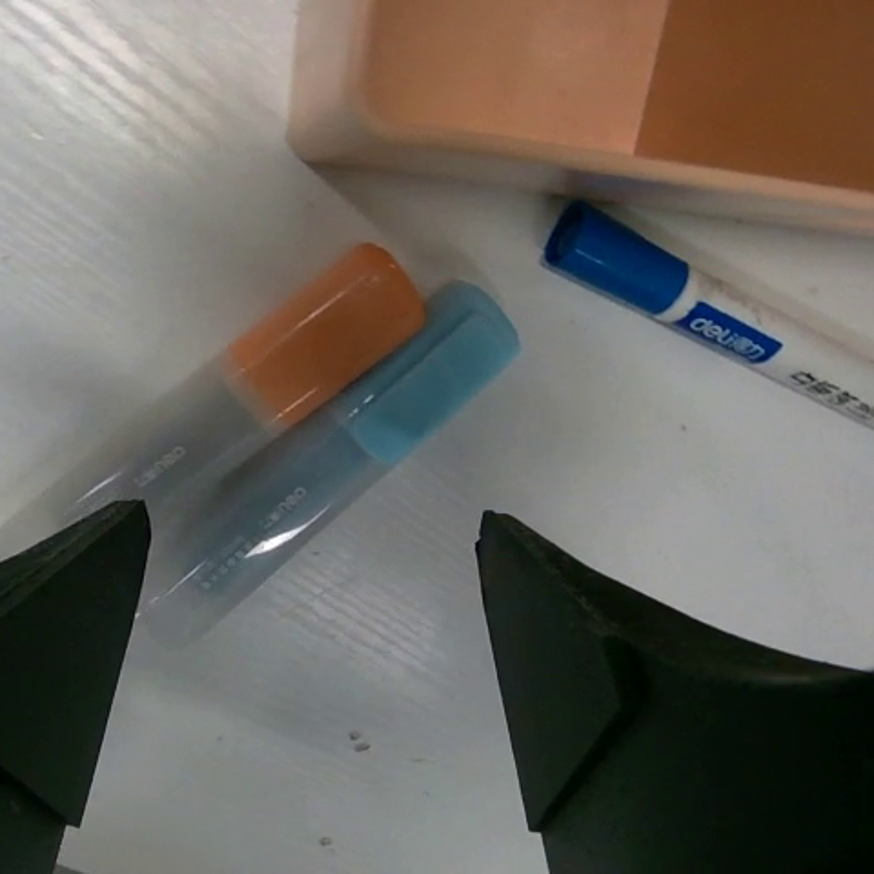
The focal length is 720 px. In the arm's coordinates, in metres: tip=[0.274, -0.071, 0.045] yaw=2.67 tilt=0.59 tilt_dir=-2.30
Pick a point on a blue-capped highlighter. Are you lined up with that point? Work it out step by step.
Blue-capped highlighter: at (319, 468)
Where the gripper would land: (295, 483)
Offset right in the picture ≈ 0.006 m
Offset up in the picture ≈ 0.003 m
Picture right, in the arm's axes = (cos(yaw), sin(yaw)) = (cos(2.67), sin(2.67)) = (-0.891, 0.454)
Picture up, in the arm's axes = (-sin(yaw), cos(yaw)) = (-0.454, -0.891)
Move = offset right × picture right + offset up × picture up = 0.006 × (-0.891, 0.454) + 0.003 × (-0.454, -0.891) = (-0.007, 0.000) m
New position = tip + move = (0.274, -0.071) + (-0.007, 0.000) = (0.267, -0.071) m
Length of the move = √((-0.007)² + 0.000²) = 0.007 m
Lined up (within 0.02 m)? 0.007 < 0.02, so yes
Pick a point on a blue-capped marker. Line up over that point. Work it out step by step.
Blue-capped marker: at (594, 250)
Where the gripper would land: (295, 483)
Offset right in the picture ≈ 0.068 m
Offset up in the picture ≈ 0.054 m
Picture right, in the arm's axes = (cos(yaw), sin(yaw)) = (cos(2.67), sin(2.67)) = (-0.891, 0.454)
Picture up, in the arm's axes = (-sin(yaw), cos(yaw)) = (-0.454, -0.891)
Move = offset right × picture right + offset up × picture up = 0.068 × (-0.891, 0.454) + 0.054 × (-0.454, -0.891) = (-0.085, -0.017) m
New position = tip + move = (0.274, -0.071) + (-0.085, -0.017) = (0.189, -0.088) m
Length of the move = √((-0.085)² + (-0.017)²) = 0.087 m
Lined up before moving (within 0.02 m)? 0.087 ≥ 0.02, so no
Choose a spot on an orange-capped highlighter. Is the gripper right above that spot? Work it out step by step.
Orange-capped highlighter: at (363, 308)
Where the gripper would land: (295, 483)
Offset right in the picture ≈ 0.015 m
Offset up in the picture ≈ 0.041 m
Picture right, in the arm's axes = (cos(yaw), sin(yaw)) = (cos(2.67), sin(2.67)) = (-0.891, 0.454)
Picture up, in the arm's axes = (-sin(yaw), cos(yaw)) = (-0.454, -0.891)
Move = offset right × picture right + offset up × picture up = 0.015 × (-0.891, 0.454) + 0.041 × (-0.454, -0.891) = (-0.032, -0.030) m
New position = tip + move = (0.274, -0.071) + (-0.032, -0.030) = (0.242, -0.101) m
Length of the move = √((-0.032)² + (-0.030)²) = 0.044 m
Lined up (within 0.02 m)? 0.044 ≥ 0.02, so no
